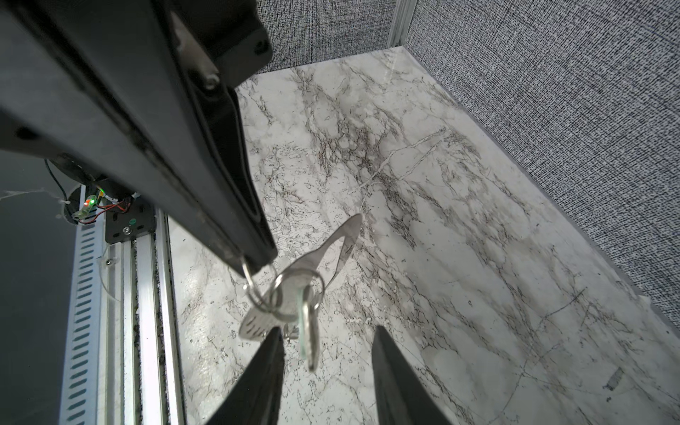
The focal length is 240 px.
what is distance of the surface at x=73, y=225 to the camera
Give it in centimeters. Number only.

40.2

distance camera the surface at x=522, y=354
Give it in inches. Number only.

13.6

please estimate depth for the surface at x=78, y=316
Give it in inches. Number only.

13.3

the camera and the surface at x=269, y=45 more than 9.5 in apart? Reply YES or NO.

NO

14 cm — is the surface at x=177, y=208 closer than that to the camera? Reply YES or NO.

YES

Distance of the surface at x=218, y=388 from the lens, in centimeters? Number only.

30.8

